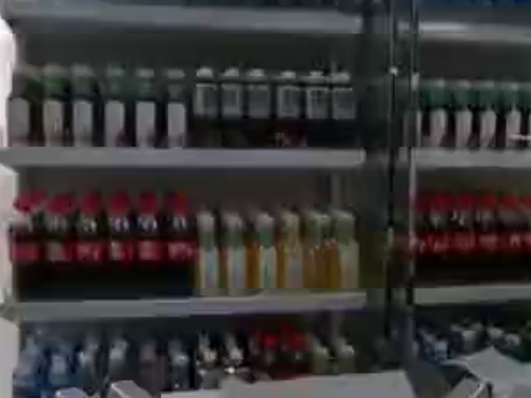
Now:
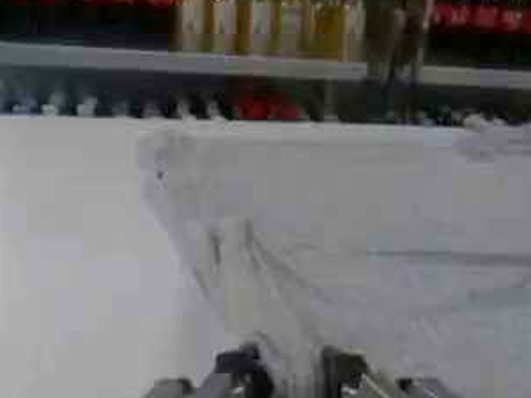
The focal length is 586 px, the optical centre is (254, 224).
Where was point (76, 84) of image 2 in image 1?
[108, 328]
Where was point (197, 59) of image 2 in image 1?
[215, 302]
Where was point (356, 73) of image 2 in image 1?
[357, 302]
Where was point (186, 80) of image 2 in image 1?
[206, 319]
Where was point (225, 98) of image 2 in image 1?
[241, 332]
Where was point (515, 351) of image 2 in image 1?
out of view
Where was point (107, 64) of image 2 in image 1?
[136, 313]
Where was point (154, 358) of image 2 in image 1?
out of view
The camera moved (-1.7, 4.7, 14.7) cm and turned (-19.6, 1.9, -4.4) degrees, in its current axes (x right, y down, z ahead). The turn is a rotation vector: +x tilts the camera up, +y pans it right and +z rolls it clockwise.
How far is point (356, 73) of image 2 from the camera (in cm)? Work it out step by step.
In image 1: (357, 302)
Lens distortion: small
With the camera's turn undone = (357, 302) rotated by (19.6, -1.9, 4.4) degrees = (339, 107)
Disparity in y = 107 − 73 = 34 px
Pixels from centre = 107 − 224 = -117 px
Depth = (focal length × move down − pixels from centre × move ahead) ÷ disparity = (586 × 4.7 − (-117) × 14.7) ÷ 34 = (2754.2 − (-1719.9)) ÷ 34 = 4474.1 ÷ 34 = 131.6 cm
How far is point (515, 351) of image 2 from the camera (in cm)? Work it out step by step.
In image 1: out of view, so can't triangulate
Estimated depth ≈ 23.8 cm
